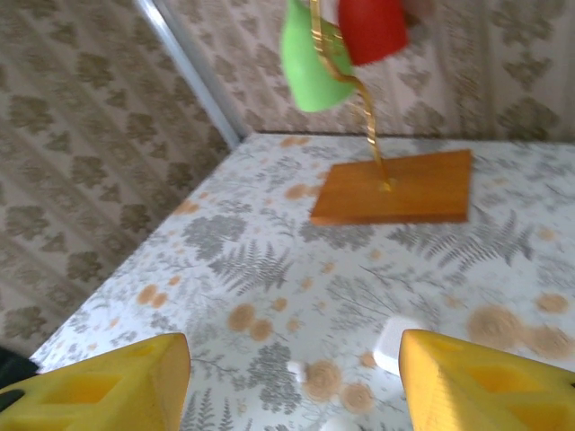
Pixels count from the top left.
- Of the thin gold stem at column 371, row 135 and the green cup at column 310, row 54, which sits deeper in the scene? Answer in a sentence.
- That would be the thin gold stem.
- How much more distant than the red cup at column 373, row 27 is the surface at column 181, row 321? Tell me briefly.
- 11.1 cm behind.
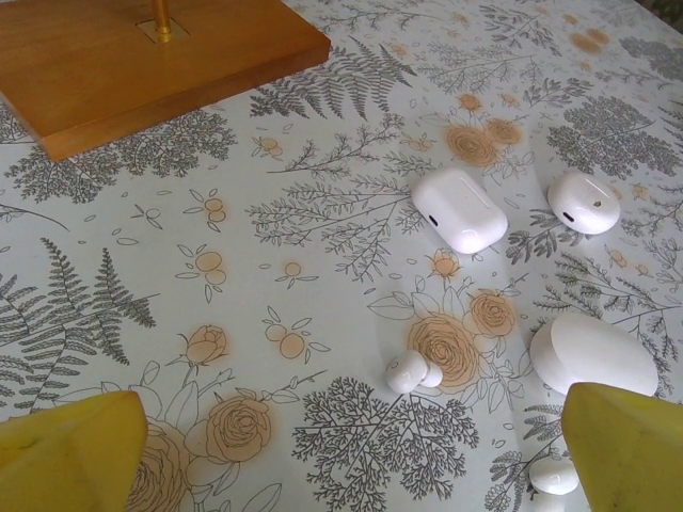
- Of the tiny glossy white plastic earbud at column 411, row 371 and the surface at column 521, row 78, which sits deeper in the scene? Answer in a sentence.
- That would be the surface at column 521, row 78.
- How much more distant than the surface at column 266, row 479 is the surface at column 610, row 170? Tell me briefly.
- 17.7 cm behind.
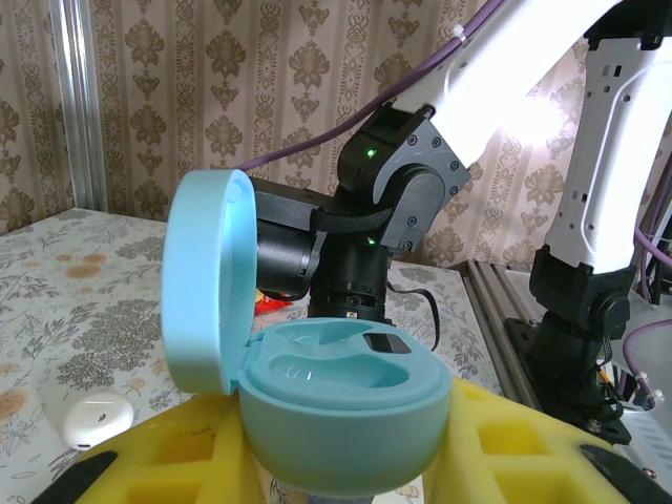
- Of the surface at column 503, row 431 and the surface at column 622, row 405, which sits deeper in the scene? Answer in a sentence.
- That would be the surface at column 622, row 405.
- How much more distant than the pale blue charging case at column 347, row 405 is the surface at column 207, row 132? Tell me briefly.
- 66.6 cm behind.
